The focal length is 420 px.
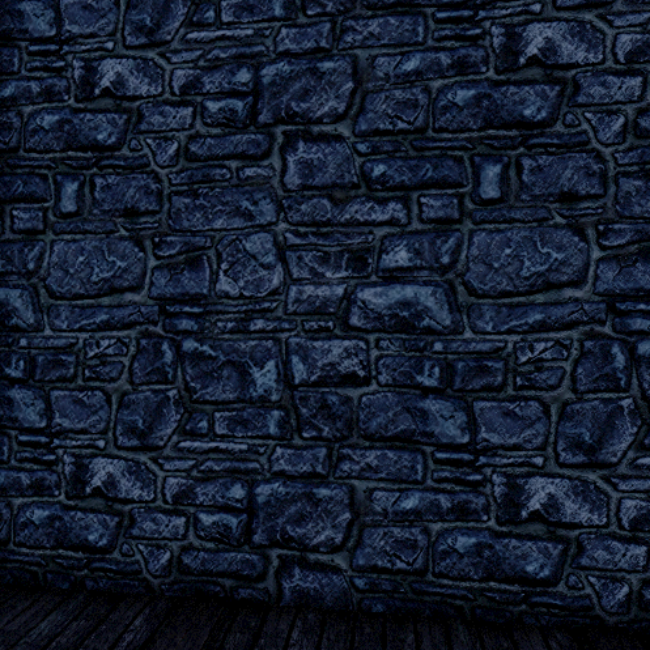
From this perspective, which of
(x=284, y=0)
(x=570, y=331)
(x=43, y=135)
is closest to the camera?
(x=570, y=331)

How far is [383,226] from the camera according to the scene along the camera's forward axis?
3267 mm

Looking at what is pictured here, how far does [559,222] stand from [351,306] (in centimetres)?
170

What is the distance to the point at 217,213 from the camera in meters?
3.46

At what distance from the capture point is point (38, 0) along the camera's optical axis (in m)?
3.66

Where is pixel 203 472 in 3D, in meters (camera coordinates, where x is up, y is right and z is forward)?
(-1.20, -0.99, 3.53)

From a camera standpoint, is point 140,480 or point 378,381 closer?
point 378,381

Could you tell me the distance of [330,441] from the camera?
11.1 feet

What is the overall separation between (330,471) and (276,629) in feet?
3.80

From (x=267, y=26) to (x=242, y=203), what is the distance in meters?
1.47

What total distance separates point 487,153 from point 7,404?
4528 mm

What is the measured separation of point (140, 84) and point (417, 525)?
4.27 m

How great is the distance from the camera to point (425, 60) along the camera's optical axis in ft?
10.5

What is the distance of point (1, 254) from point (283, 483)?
3144 millimetres

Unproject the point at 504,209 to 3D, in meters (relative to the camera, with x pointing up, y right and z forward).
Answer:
(0.89, 1.38, 3.13)

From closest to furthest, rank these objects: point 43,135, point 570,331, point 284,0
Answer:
point 570,331
point 284,0
point 43,135

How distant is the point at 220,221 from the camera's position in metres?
3.46

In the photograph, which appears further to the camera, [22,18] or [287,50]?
[22,18]

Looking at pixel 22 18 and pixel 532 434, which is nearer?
pixel 532 434

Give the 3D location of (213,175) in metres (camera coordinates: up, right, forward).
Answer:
(1.25, -0.92, 3.46)

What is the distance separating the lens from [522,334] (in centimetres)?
313

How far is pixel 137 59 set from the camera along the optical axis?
354 centimetres

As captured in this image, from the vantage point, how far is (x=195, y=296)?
3507 millimetres
